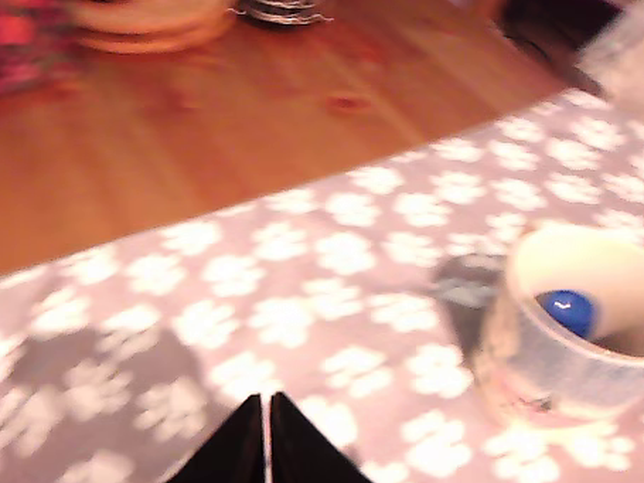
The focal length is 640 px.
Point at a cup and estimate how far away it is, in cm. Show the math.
Location: (544, 378)
Edges: (557, 430), (616, 238)
Span in pixels = √((616 - 557)² + (430 - 238)²) = 201 px
True span ≈ 9.7 cm
Depth = focal length · true span / span in pixels = 640 · 9.7 / 201 = 30.9 cm
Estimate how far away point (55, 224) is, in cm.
40.8
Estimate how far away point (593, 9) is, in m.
2.030
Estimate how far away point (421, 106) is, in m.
0.523
